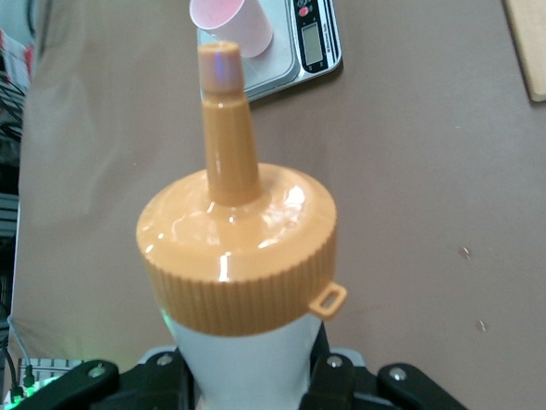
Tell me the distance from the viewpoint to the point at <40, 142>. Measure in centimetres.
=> 73.7 centimetres
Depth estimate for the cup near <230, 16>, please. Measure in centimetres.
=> 39.9 centimetres
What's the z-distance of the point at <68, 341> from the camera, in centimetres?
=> 61.0 centimetres
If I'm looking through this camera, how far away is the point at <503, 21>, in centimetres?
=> 36.1 centimetres
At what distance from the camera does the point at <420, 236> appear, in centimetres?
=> 37.1 centimetres
